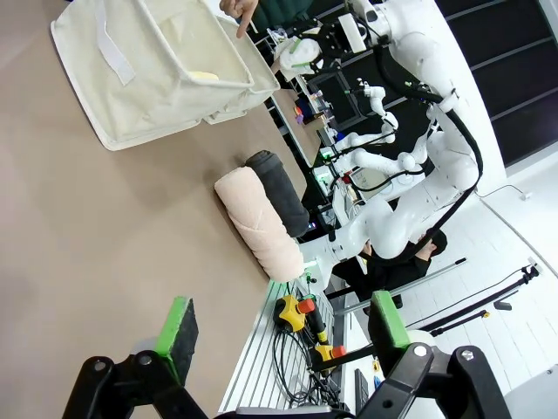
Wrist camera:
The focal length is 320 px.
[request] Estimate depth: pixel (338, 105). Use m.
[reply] 4.470 m.
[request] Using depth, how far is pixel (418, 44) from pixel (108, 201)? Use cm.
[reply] 61.1 cm.
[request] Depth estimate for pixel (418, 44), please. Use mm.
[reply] 531 mm.
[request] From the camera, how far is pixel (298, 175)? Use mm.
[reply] 1145 mm.
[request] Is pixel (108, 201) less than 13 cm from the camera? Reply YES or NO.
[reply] NO.
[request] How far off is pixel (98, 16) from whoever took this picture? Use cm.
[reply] 27.2 cm.
